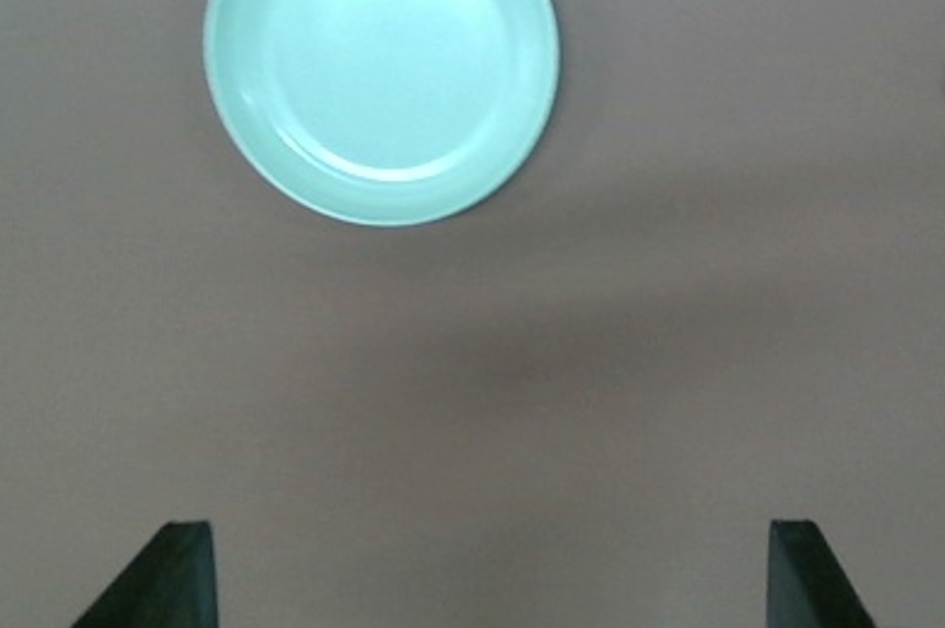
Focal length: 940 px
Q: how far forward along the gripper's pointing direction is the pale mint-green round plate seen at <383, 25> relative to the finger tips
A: roughly 39.2 cm
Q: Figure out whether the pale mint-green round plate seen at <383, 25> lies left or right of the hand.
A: left
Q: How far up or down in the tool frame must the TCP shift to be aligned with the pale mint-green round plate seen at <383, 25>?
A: up by 12.2 cm
